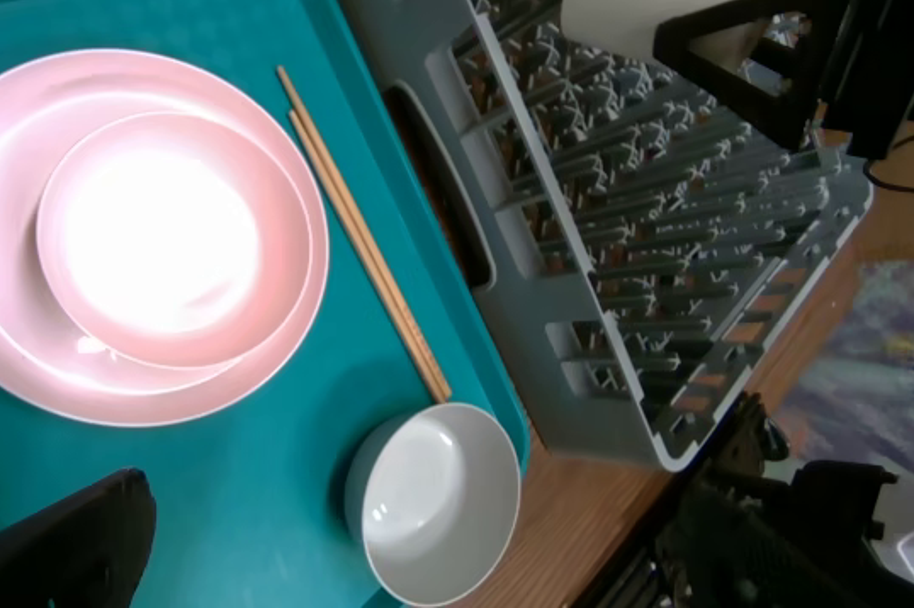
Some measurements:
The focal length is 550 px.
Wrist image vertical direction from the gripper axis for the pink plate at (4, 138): up
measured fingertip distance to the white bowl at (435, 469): 0.298 m
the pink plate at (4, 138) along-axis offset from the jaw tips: 0.185 m
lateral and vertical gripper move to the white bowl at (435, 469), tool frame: right: 0.011 m, down: 0.199 m
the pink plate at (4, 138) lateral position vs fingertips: left: 0.189 m
